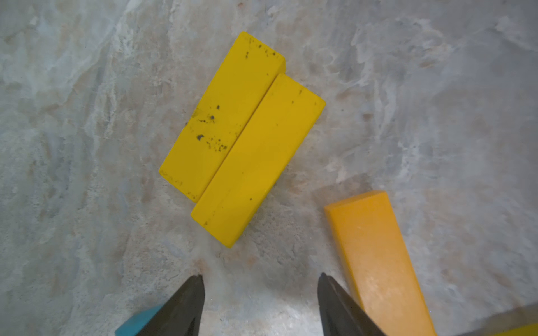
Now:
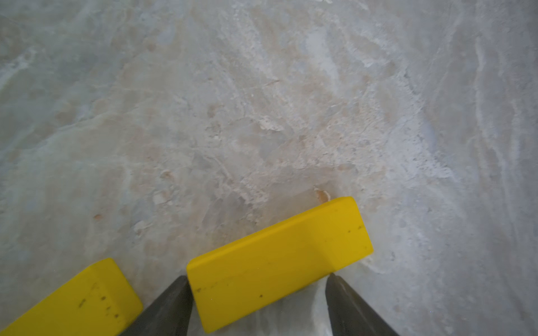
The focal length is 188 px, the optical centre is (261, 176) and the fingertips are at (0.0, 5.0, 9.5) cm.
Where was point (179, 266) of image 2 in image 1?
[305, 42]
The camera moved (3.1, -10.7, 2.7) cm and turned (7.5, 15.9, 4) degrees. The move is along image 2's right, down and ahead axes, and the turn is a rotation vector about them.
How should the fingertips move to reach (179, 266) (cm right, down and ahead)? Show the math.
In image 1: (305, 42)
Lens distortion: small
Corrected for the turn = (305, 42) rotated by (-7.5, -15.9, -4) degrees = (243, 77)
Disparity in y = 77 - 266 = -189 px
Pixels from centre = 77 - 176 = -99 px
Depth = (focal length · move down - pixels from centre · move ahead) / disparity = (188 · (-10.7) - (-99) · 2.7) / (-189) = (-2011.6 - (-267.3)) / (-189) = -1744.3 / (-189) = 9.2 cm
Right of the camera ≈ -4.0 cm
Down from the camera ≈ 4.1 cm
From the fingertips = (right, down, depth) - fingertips = (-4.0, 4.1, 9.2) - (0.0, 5.0, 9.5) = (-4.0, -0.9, -0.3) cm
Between the fingers? maybe
